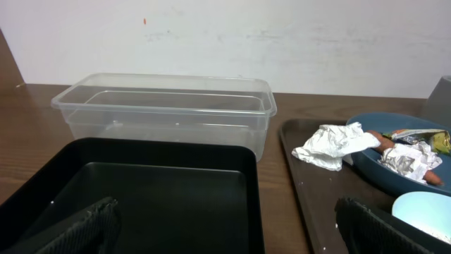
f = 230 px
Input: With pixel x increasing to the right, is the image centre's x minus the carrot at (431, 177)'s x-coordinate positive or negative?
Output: Negative.
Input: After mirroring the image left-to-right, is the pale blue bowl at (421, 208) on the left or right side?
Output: Left.
